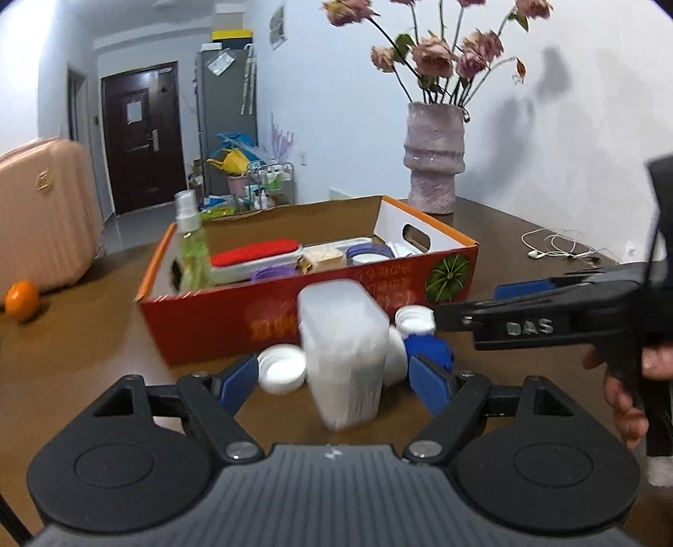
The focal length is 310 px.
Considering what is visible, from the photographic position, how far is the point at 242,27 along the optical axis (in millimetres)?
2543

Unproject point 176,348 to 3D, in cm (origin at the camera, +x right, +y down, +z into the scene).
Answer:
(-13.6, 5.8, 24.2)

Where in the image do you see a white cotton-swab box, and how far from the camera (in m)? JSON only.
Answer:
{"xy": [343, 349], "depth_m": 0.165}

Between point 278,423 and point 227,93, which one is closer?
point 278,423

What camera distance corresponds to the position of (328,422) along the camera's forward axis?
0.201 metres

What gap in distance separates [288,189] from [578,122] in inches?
72.94

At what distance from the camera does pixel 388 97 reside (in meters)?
1.014

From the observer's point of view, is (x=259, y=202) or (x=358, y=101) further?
(x=259, y=202)

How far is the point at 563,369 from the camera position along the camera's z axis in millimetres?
230

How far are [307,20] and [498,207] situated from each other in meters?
1.545

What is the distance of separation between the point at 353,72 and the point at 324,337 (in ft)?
4.478

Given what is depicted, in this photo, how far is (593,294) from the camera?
11.0 centimetres

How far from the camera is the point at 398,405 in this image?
0.714 feet

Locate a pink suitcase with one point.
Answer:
(42, 211)

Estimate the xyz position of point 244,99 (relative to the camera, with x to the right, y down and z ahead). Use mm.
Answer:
(-854, -1708, 2521)

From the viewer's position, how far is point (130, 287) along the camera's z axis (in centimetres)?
38.0

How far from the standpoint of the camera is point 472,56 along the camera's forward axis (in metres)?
0.412

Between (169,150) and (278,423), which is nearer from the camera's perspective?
(278,423)

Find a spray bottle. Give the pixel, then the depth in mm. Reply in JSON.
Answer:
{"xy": [192, 253], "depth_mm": 307}

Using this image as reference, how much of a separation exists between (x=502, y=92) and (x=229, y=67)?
2687mm

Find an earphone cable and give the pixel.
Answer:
(555, 248)

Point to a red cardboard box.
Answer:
[291,314]
